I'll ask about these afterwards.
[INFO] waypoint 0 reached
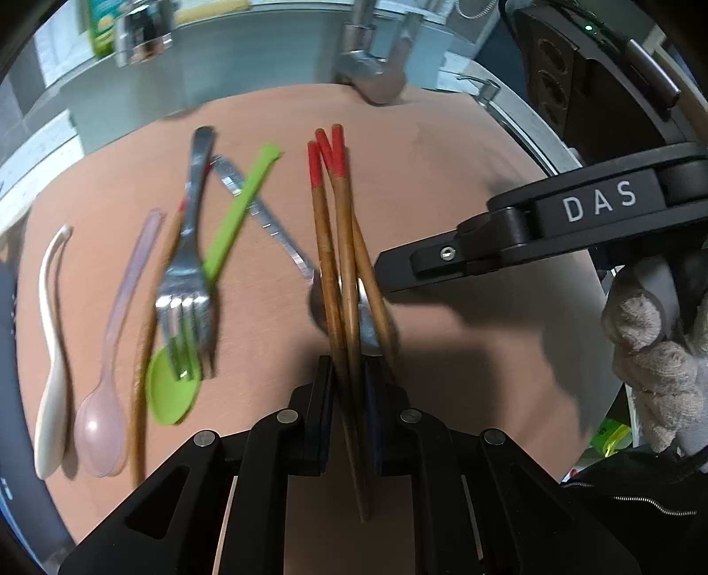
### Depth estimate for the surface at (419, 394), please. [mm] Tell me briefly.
Roughly 127 mm.

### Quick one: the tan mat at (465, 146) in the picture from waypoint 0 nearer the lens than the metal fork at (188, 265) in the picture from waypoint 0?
No

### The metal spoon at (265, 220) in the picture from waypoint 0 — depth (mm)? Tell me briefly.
Approximately 145 mm.

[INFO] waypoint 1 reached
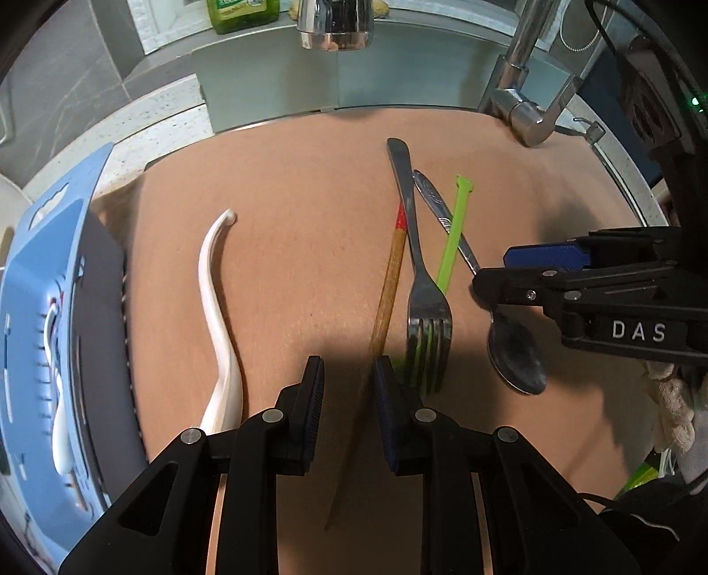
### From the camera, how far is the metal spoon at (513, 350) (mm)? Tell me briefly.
Depth: 138 mm.

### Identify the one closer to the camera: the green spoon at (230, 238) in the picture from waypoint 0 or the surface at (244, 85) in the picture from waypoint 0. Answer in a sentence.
I'd say the green spoon at (230, 238) in the picture from waypoint 0.

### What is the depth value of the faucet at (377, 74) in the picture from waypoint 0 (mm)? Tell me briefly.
Close to 179 mm.

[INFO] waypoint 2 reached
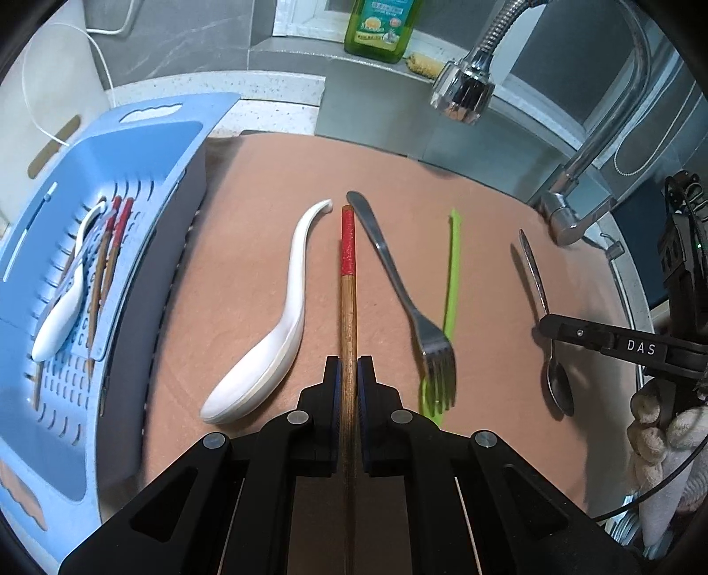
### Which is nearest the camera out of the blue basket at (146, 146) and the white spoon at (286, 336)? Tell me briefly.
The white spoon, it seems.

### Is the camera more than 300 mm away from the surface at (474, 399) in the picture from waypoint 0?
No

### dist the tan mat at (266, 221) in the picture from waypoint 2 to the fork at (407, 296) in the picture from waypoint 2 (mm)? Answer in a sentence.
My estimate is 117 mm.

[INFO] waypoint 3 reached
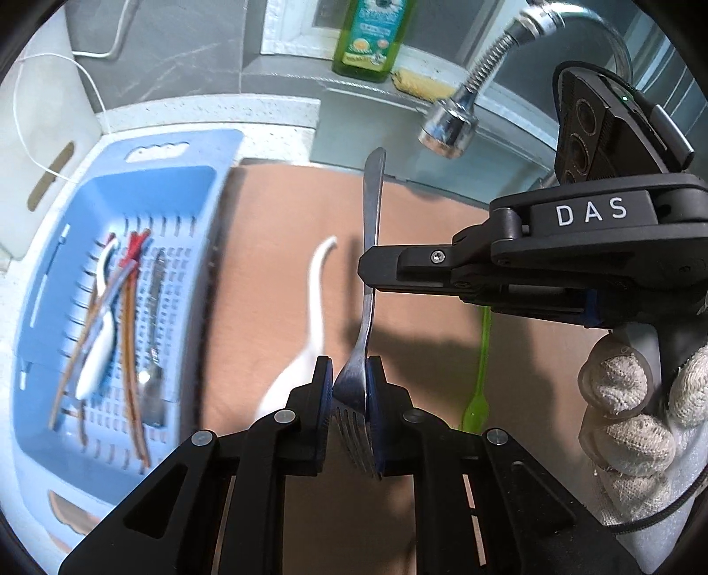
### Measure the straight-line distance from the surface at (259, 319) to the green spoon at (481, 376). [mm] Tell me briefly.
Around 188 mm.

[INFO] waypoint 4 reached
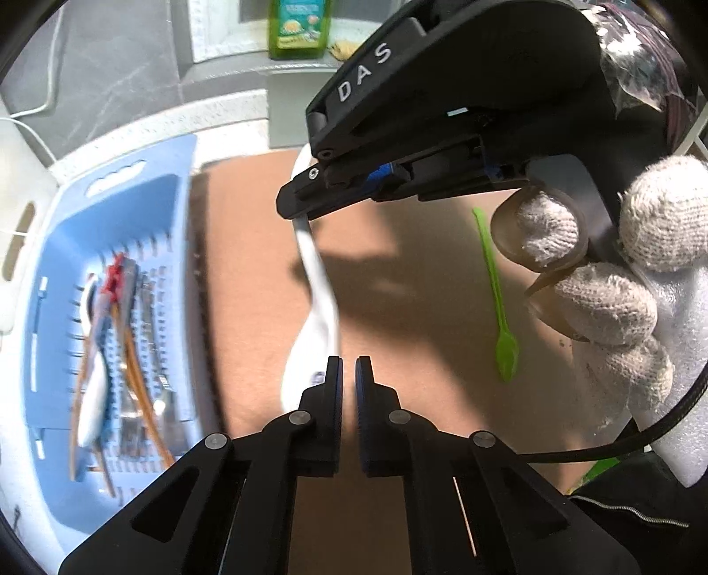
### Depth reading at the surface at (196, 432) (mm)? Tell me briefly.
89 mm from the camera.

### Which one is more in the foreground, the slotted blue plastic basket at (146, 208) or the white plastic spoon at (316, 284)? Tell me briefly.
Should be the white plastic spoon.

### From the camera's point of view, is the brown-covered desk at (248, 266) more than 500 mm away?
No

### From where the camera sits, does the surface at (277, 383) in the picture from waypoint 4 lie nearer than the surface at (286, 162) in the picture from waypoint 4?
Yes

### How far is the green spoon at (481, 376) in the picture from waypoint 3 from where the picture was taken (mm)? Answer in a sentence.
It's roughly 207 mm from the lens.

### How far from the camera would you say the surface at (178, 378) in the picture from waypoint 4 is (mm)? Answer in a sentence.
I'd say 98 mm.

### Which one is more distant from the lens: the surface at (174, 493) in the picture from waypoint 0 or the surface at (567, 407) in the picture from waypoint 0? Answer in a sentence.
The surface at (567, 407) in the picture from waypoint 0 is the more distant one.

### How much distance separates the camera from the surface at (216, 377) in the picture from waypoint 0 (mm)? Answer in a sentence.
I'd estimate 113 mm.

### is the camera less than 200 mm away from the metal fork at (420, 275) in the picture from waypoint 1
Yes

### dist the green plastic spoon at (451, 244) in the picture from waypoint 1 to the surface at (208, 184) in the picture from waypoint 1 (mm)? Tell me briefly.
183 mm or so.

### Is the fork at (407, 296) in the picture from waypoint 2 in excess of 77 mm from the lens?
Yes

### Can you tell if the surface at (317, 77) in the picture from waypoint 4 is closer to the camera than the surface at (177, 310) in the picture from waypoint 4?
No

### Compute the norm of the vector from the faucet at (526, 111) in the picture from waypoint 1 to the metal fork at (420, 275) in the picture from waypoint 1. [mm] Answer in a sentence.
The distance is about 216 mm.

